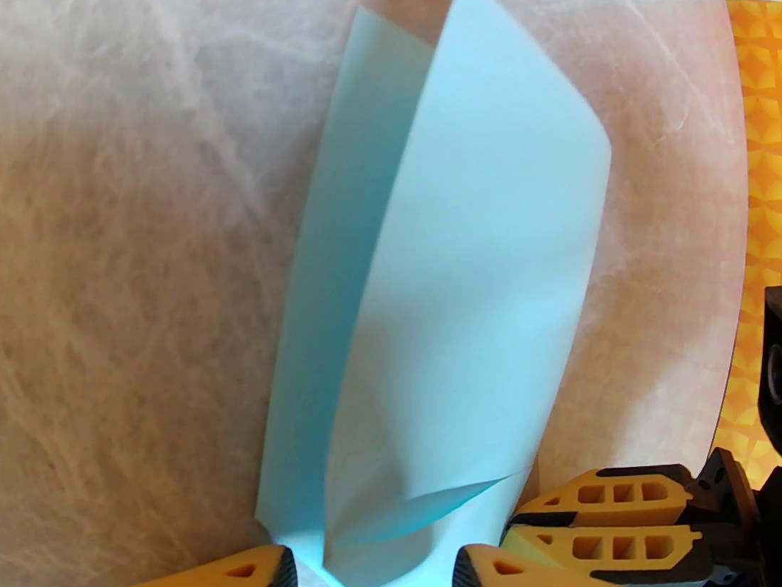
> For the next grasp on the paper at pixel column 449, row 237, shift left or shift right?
The paper at pixel column 449, row 237 lies to the gripper's right.
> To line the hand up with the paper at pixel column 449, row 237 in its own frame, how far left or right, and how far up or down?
To line the gripper up with the paper at pixel column 449, row 237 in its own frame, it should move 0.026 m to the right and 0.052 m up.
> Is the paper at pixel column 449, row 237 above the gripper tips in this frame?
Yes.
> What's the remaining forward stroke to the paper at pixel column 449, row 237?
To be level with the paper at pixel column 449, row 237, the gripper must still advance 0.037 m.
